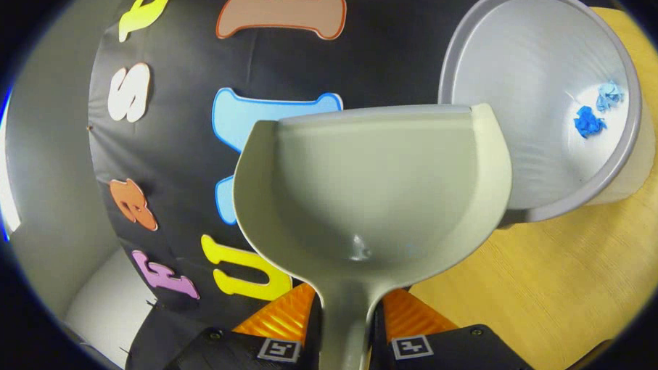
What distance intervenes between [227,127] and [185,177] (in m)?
0.157

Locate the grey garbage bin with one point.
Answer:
[529,84]

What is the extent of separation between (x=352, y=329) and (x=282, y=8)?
0.436 m

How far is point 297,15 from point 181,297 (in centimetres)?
91.0

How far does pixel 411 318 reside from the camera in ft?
0.294

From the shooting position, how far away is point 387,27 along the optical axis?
0.879 ft

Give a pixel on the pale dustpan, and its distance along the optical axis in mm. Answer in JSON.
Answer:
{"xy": [377, 193], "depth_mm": 162}

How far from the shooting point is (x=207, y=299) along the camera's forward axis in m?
0.560

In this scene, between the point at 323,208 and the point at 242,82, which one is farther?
the point at 242,82

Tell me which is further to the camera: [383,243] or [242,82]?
[242,82]

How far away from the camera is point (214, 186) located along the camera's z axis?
404mm

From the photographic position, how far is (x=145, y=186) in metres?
0.421

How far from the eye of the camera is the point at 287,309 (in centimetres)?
10.5

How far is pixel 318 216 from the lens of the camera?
6.80 inches

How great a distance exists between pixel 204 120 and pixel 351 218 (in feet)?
1.102

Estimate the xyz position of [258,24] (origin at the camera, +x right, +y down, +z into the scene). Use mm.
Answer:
(-117, -286, 272)

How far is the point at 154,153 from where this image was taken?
0.384 m

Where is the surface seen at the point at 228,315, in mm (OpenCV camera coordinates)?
(-325, 472, 577)

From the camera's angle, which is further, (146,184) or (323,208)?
(146,184)
